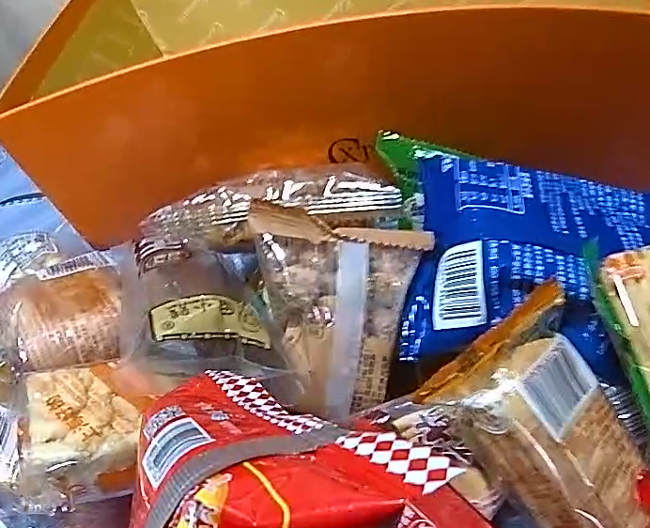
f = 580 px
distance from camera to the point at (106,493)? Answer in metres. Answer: 0.188 m
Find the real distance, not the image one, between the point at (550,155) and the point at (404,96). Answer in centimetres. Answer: 7.1 cm
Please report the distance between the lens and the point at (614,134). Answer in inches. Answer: 9.2 in
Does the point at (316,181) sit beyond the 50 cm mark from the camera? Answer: no
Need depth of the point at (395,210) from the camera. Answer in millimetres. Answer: 209 mm
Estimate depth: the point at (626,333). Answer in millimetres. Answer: 152 mm
